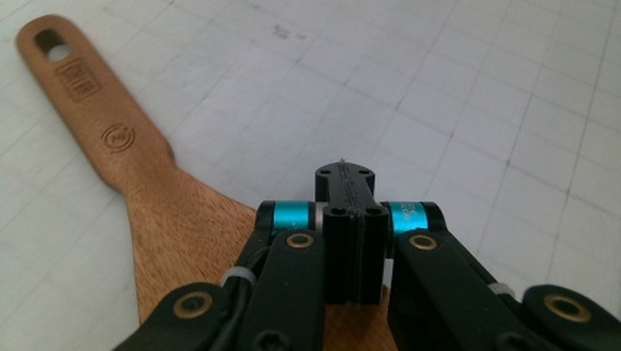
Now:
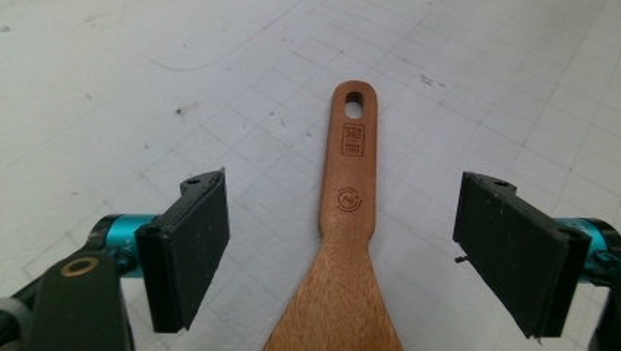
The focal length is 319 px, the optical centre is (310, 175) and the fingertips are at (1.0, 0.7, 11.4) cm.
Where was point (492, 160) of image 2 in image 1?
[357, 133]
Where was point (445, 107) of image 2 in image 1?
[302, 67]
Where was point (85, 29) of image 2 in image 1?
out of view
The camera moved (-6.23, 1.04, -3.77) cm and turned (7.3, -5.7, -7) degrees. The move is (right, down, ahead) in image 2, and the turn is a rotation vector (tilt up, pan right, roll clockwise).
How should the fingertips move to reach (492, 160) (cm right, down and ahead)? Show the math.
Same point in image 1: (357, 133)
Lens distortion: small
With the camera's turn undone = (357, 133) rotated by (-7.3, 5.7, 7) degrees = (392, 181)
Parallax in x = 392 - 492 = -100 px
Pixels from centre = 392 - 310 = 82 px
Depth = (focal length * move right - pixels from centre * move ahead) / parallax = (319 * (-6.23) - 82 * (-3.77)) / (-100) = (-1987.37 - (-309.14)) / (-100) = -1678.23 / (-100) = 16.8 cm
Right of the camera = (x - centre x) * depth / focal length = (492 - 310) * 16.8 / 319 = 9.6 cm
Down from the camera = (y - centre y) * depth / focal length = (160 - 175) * 16.8 / 319 = -0.8 cm
From the fingertips = (right, down, depth) - fingertips = (9.6, -0.8, 16.8) - (1.0, 0.7, 11.4) = (8.6, -1.5, 5.4) cm
If I closed now, would that point be between the fingertips? no
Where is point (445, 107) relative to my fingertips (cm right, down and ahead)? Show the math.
Same point in image 1: (302, 67)
Lens distortion: small
With the camera's turn undone = (302, 67) rotated by (-7.3, 5.7, 7) degrees = (344, 112)
Parallax in x = 344 - 445 = -101 px
Pixels from centre = 344 - 310 = 34 px
Depth = (focal length * move right - pixels from centre * move ahead) / parallax = (319 * (-6.23) - 34 * (-3.77)) / (-101) = (-1987.37 - (-128.18)) / (-101) = -1859.19 / (-101) = 18.4 cm
Right of the camera = (x - centre x) * depth / focal length = (445 - 310) * 18.4 / 319 = 7.8 cm
Down from the camera = (y - centre y) * depth / focal length = (107 - 175) * 18.4 / 319 = -3.9 cm
From the fingertips = (right, down, depth) - fingertips = (7.8, -3.9, 18.4) - (1.0, 0.7, 11.4) = (6.8, -4.6, 7.0) cm
If I closed now, would that point be between the fingertips? no
